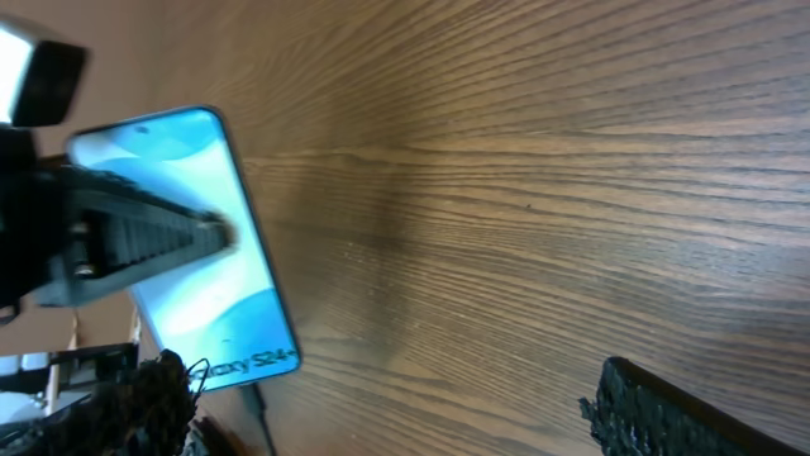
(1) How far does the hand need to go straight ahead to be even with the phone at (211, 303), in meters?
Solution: 0.111
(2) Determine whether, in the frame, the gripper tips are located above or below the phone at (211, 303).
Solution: Below
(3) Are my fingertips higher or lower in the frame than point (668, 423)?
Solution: Higher
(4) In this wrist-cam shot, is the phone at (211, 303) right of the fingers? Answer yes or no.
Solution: No
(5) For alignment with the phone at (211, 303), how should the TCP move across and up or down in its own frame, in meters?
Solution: left by 0.103 and down by 0.059
